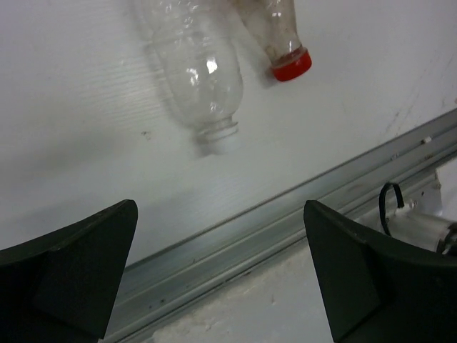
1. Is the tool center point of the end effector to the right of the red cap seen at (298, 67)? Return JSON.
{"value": false}
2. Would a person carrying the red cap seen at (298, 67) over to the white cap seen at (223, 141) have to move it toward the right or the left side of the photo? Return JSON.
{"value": "left"}
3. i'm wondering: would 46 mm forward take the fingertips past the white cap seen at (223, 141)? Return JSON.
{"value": false}
